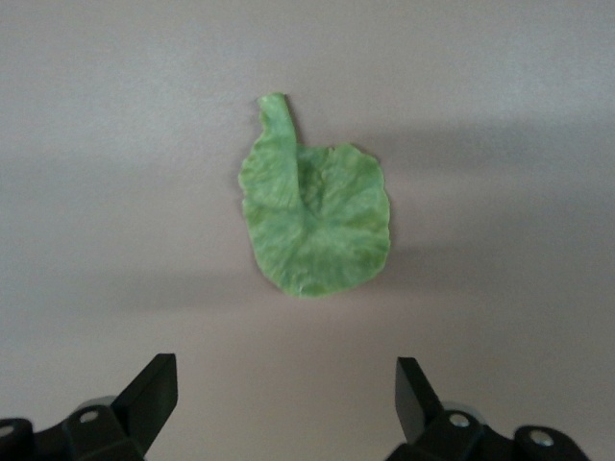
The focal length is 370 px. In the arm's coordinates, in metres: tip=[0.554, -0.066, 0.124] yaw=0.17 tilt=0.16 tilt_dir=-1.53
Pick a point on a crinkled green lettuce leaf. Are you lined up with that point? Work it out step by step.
Crinkled green lettuce leaf: pixel (317, 201)
Spot straight below the gripper: (300, 277)
Error right in the picture ≈ 0.014 m
Error up in the picture ≈ 0.058 m
Picture right, in the arm's axes = (cos(yaw), sin(yaw)) = (cos(0.17), sin(0.17)) = (0.986, 0.169)
Picture up, in the arm's axes = (-sin(yaw), cos(yaw)) = (-0.169, 0.986)
Move = error right × picture right + error up × picture up = 0.014 × (0.986, 0.169) + 0.058 × (-0.169, 0.986) = (0.004, 0.060) m
Target = tip + move = (0.554, -0.066) + (0.004, 0.060) = (0.558, -0.006) m
Distance to move = √(0.004² + 0.060²) = 0.060 m
Lined up (within 0.02 m)? 0.060 ≥ 0.02, so no
